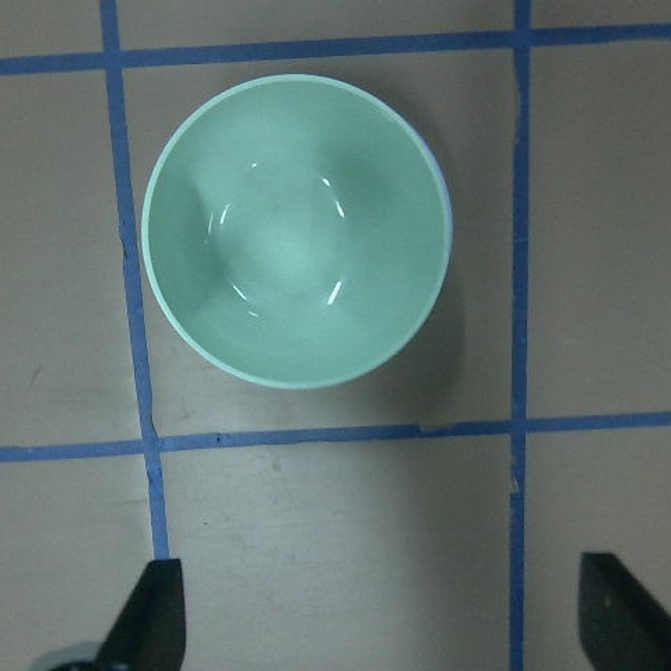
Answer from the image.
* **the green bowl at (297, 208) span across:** 6 in.
